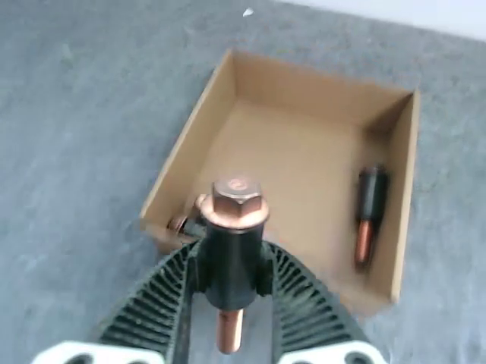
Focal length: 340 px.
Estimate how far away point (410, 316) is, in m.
0.222
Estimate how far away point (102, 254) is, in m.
0.247
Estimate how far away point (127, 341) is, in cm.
7.8
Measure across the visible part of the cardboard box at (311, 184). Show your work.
Real size ≈ 15.1 cm
Edges: (171, 153), (409, 207)
Apparent size = √((409 - 171)² + (207 - 153)²) = 244 px
